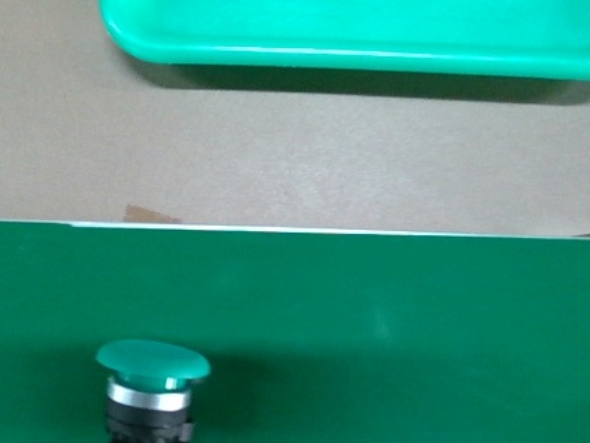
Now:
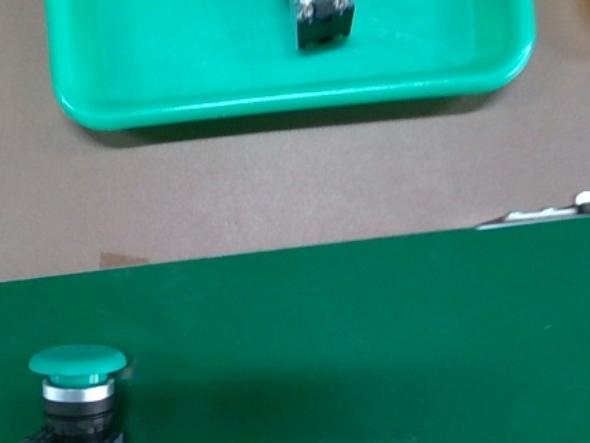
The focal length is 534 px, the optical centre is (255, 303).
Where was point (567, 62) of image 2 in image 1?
out of view
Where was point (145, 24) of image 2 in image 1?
out of view
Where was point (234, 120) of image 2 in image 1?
[302, 74]
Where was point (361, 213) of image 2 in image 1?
[430, 203]
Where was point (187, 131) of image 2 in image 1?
[246, 79]
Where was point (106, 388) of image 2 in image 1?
moved
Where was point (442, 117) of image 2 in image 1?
[542, 106]
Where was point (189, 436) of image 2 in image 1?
[205, 434]
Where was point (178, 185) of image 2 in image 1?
[226, 140]
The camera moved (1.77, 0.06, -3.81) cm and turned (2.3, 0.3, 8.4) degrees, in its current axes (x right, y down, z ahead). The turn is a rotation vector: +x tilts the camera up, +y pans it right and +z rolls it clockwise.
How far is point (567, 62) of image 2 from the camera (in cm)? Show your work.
Match in image 1: out of view, so can't triangulate
Depth by eye ≈ 29.2 cm
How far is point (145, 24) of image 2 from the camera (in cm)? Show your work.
Match in image 1: out of view, so can't triangulate
Depth by eye ≈ 30.4 cm
